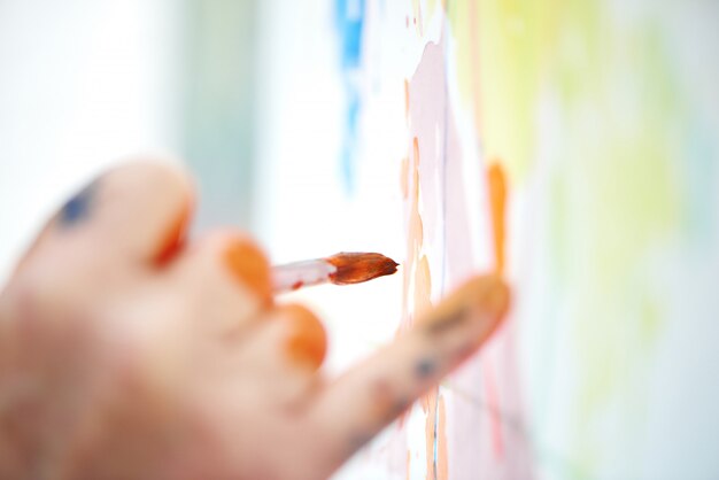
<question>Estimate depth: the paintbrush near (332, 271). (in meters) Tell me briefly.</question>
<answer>0.277 meters, roughly.</answer>
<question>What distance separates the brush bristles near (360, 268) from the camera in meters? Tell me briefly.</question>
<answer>0.286 meters from the camera.</answer>
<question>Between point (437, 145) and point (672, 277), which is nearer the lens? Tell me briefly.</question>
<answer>Point (672, 277).</answer>
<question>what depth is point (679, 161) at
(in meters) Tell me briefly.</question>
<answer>0.227 meters, roughly.</answer>
